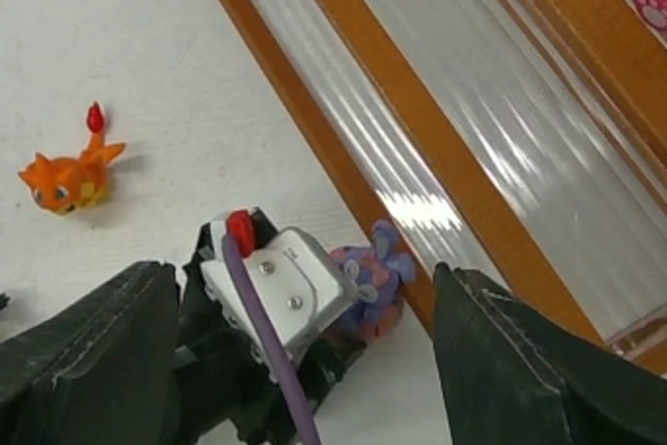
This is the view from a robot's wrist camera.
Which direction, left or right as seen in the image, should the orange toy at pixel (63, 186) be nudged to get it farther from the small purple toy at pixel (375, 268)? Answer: left
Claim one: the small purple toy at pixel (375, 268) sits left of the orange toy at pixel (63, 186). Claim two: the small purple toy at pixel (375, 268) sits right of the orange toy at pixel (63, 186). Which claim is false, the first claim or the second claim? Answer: the first claim
